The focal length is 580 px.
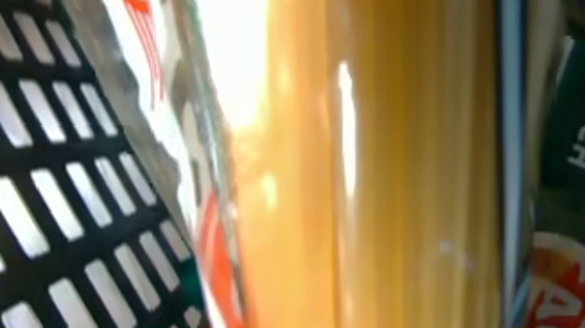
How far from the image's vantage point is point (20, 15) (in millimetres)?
260

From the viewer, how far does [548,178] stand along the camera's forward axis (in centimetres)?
17.4

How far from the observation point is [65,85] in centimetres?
26.6

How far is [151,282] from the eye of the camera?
24.7 cm

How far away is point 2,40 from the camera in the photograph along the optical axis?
24.3cm
